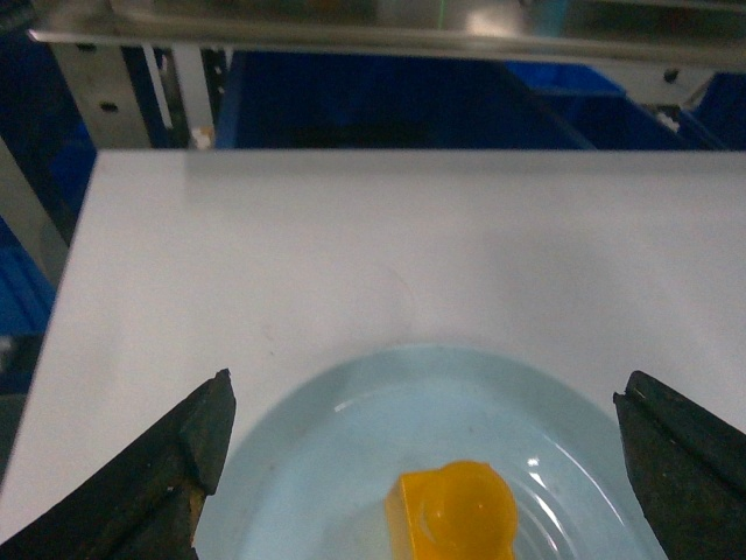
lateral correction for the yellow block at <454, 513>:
Right.
